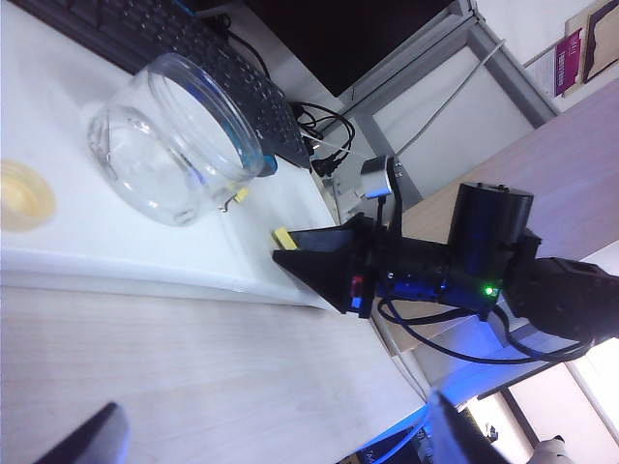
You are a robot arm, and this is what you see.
Question: Guess how far point x=489, y=59 is from the lens. In cm, please.
Answer: 93.8 centimeters

Question: Does point x=289, y=47 lie beyond 90 centimeters of the camera? Answer yes or no.
Answer: no

Question: Straight-line distance, point x=560, y=130 to point x=572, y=75? In cm, please.
Answer: 116.6 centimeters

Question: Distance of point x=560, y=130 from the lens? In cm, please.
Answer: 72.7 centimeters

Question: What's the spatial distance between point x=289, y=47 and point x=348, y=172? In cm, please.
Answer: 39.0 centimeters

Question: Quick one: depth of point x=572, y=75? In cm, please.
Answer: 166.0 centimeters

Question: I'd like the distance from the camera to point x=277, y=392. In cm, please.
Answer: 40.0 centimeters

